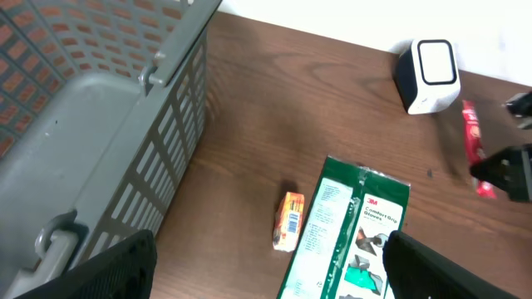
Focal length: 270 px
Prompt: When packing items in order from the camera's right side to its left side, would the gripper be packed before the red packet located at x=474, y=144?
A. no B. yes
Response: A.

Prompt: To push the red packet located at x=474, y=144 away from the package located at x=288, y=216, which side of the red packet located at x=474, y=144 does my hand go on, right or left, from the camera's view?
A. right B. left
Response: B.

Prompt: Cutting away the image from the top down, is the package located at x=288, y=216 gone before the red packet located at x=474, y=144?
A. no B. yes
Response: A.

